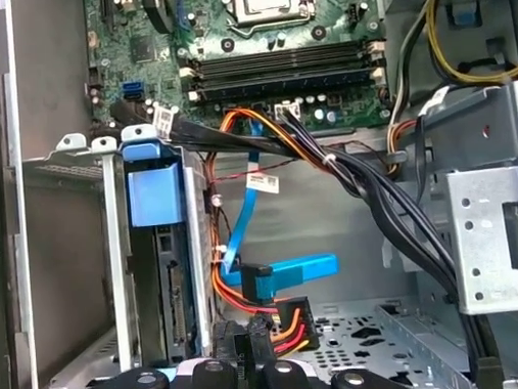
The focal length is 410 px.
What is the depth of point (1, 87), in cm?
18.9
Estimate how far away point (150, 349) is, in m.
0.192
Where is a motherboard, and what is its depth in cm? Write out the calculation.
Location: (210, 22)
Edges: (88, 30), (383, 30)
Size in the image = 383 - 88 = 295 px
Actual size ≈ 24.6 cm
Distance = focal length × actual size / size in the image = 410 × 24.6 / 295 = 34.2 cm
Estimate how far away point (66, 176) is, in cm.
27.7
